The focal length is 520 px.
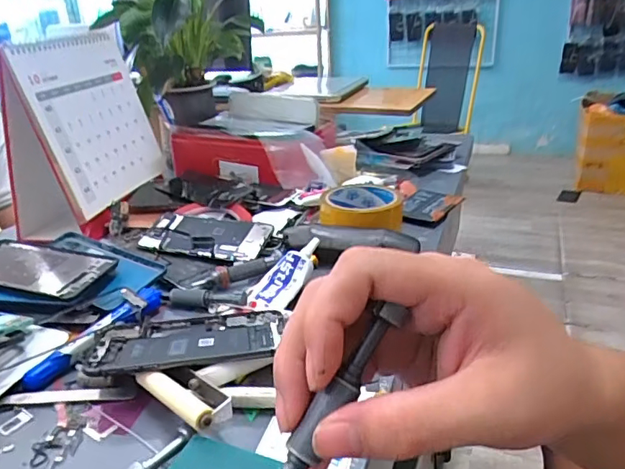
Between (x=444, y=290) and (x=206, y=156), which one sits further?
(x=206, y=156)

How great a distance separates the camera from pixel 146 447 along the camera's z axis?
1.086ft

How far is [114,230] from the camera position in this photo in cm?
61.8

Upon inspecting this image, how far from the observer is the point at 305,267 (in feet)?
1.597

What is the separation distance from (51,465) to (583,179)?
258.6cm

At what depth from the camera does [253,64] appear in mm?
1737

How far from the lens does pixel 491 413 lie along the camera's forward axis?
0.192 m

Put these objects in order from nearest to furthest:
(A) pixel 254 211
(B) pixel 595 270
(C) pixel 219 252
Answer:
(C) pixel 219 252 → (A) pixel 254 211 → (B) pixel 595 270

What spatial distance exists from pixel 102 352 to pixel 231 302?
0.122 m

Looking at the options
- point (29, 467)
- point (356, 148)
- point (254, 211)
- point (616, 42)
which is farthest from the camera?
point (616, 42)

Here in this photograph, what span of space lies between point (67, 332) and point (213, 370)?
16.2 cm

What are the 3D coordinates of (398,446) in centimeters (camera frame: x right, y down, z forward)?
(3.1, 7.7, 18.9)

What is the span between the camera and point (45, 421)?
35.5 cm

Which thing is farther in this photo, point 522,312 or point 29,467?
point 29,467

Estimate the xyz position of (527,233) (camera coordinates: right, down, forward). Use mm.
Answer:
(904, -5, 2212)

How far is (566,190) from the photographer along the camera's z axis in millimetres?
2535

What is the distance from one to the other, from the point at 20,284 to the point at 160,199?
0.816 ft

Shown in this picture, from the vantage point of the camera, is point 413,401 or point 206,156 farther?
point 206,156

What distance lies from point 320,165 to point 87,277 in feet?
1.154

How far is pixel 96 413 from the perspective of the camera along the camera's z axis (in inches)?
14.25

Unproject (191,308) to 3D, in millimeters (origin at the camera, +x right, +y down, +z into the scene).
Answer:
(-112, 68, 477)

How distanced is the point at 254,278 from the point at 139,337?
0.131m

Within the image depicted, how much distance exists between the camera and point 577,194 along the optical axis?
2445mm
